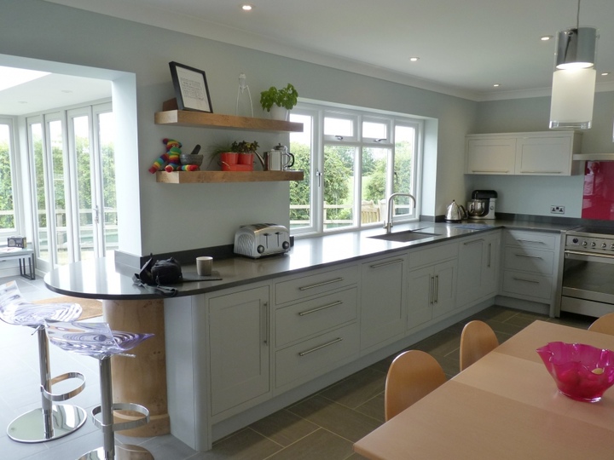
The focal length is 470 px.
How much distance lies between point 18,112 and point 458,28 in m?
5.59

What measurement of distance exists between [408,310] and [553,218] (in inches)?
102

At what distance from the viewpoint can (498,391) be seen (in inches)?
64.8

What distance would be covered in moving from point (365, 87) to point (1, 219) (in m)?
5.30

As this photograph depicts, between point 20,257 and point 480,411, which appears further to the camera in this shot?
point 20,257

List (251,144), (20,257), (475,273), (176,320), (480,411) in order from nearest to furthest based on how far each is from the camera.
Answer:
(480,411), (176,320), (251,144), (475,273), (20,257)

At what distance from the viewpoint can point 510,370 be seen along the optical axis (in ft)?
5.97

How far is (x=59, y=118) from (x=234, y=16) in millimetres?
3663

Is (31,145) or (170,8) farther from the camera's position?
(31,145)

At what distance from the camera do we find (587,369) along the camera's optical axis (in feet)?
5.05

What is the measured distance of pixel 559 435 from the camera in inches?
53.6

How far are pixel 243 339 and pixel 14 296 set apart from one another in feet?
4.39

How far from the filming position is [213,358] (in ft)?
8.09

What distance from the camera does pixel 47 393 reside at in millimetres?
2609

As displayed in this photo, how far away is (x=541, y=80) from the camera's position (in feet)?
15.7

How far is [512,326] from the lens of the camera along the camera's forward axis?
4.51 m

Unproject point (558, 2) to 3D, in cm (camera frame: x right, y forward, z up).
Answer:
(136, 255, 123)

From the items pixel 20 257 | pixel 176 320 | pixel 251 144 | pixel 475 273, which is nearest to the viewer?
pixel 176 320

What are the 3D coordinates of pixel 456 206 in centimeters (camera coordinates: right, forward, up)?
(170, 538, 27)

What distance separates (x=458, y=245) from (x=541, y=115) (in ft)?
6.96

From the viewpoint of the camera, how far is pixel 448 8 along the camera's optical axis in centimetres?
270

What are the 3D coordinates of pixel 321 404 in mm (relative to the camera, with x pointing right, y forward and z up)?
(89, 2990, -1103)

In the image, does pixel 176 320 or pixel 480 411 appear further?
pixel 176 320
